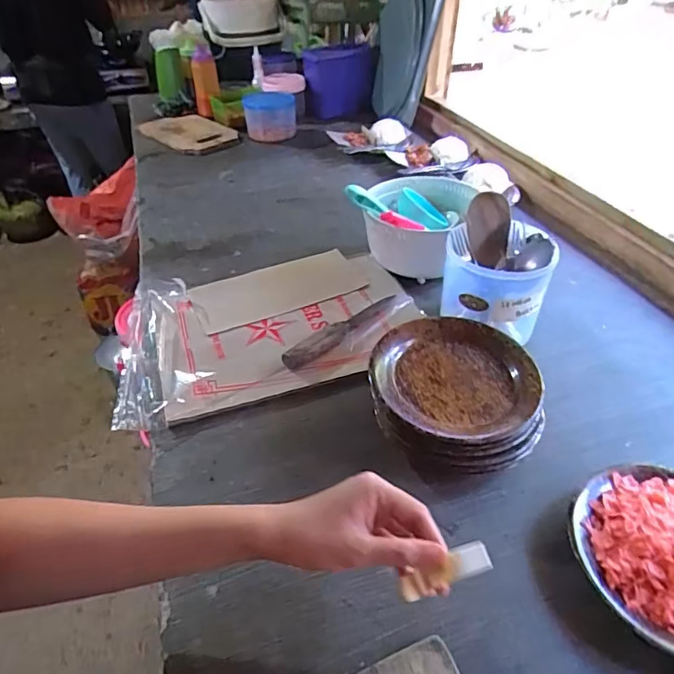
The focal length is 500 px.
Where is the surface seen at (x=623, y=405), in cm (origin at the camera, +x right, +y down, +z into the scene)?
(35.8, 8.6, 62.1)

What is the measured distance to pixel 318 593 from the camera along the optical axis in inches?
17.99

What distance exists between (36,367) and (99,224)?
2.364 ft

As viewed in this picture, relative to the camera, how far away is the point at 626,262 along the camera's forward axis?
83.4cm

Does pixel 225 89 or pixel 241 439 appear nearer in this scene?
pixel 241 439

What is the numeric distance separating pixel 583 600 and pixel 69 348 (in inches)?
87.94

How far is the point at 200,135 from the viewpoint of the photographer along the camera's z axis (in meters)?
1.395

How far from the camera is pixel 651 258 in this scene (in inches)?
31.19

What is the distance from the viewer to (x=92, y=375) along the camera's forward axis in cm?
206.1

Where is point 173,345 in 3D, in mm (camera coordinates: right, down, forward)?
(-236, 12, 727)

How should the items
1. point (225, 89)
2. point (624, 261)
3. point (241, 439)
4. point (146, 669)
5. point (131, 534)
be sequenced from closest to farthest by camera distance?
point (131, 534), point (241, 439), point (624, 261), point (146, 669), point (225, 89)

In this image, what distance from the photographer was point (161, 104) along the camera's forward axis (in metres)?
1.541

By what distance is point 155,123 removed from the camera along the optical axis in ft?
4.818

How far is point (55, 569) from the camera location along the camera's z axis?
376 millimetres

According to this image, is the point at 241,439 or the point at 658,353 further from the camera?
the point at 658,353

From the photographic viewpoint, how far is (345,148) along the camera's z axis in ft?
4.136

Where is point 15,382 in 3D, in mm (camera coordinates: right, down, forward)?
(-1373, 193, 2161)

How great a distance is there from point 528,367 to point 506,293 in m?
0.115

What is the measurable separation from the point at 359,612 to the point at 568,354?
440 mm

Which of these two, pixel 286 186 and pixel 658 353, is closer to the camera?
pixel 658 353

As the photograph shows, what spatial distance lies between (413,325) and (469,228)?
0.579 ft

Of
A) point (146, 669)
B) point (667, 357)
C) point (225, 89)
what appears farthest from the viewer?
point (225, 89)

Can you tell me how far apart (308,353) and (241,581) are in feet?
0.943
